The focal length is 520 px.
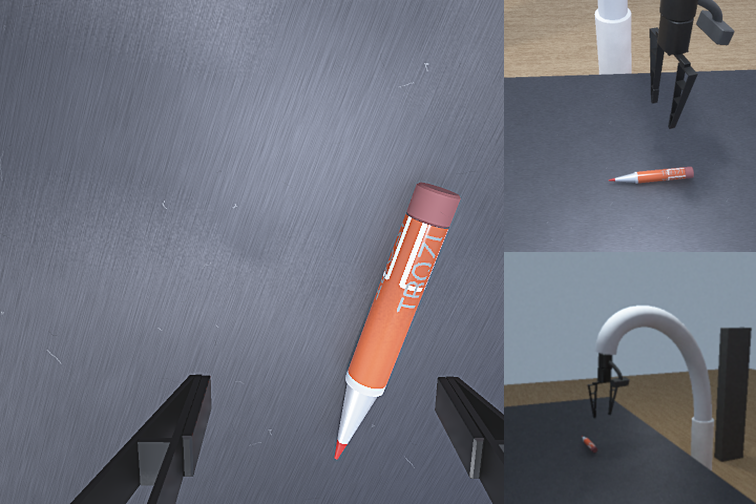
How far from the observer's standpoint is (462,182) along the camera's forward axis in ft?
0.72

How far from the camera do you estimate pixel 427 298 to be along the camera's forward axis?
238 millimetres

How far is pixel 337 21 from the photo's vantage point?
20.2 centimetres

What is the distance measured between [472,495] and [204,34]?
0.27m

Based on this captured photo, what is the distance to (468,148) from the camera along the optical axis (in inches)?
8.47

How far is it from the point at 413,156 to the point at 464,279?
6.3 centimetres

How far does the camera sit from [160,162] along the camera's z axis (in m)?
0.22

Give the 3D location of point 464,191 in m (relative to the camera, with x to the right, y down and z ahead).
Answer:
(0.093, -0.026, 0.221)

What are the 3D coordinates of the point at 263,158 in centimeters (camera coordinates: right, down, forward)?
(0.5, -4.0, 22.0)

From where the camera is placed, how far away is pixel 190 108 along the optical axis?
0.706ft

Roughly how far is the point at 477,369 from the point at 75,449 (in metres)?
0.20

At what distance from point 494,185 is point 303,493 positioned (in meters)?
0.18

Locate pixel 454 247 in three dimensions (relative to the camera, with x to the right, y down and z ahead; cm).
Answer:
(9.2, -0.2, 22.9)

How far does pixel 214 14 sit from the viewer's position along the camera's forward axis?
20.4cm

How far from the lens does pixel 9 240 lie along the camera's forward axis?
0.24m

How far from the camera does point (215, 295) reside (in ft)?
0.79

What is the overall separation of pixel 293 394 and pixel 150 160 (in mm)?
130
